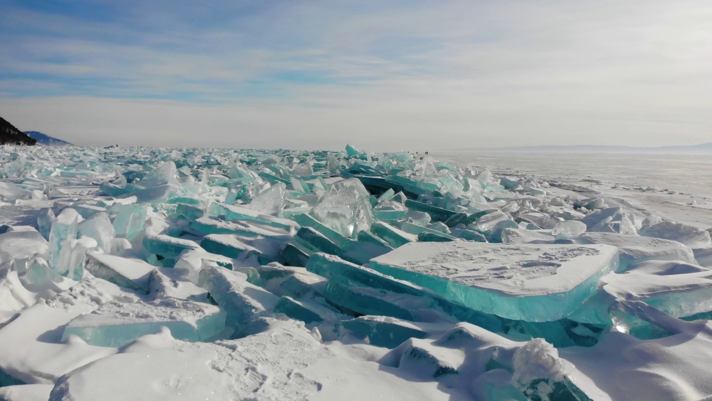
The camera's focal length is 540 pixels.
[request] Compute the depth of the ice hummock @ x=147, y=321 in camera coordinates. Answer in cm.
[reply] The depth is 479.3cm.
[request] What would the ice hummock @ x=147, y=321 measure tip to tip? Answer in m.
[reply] Probably 1.439m.
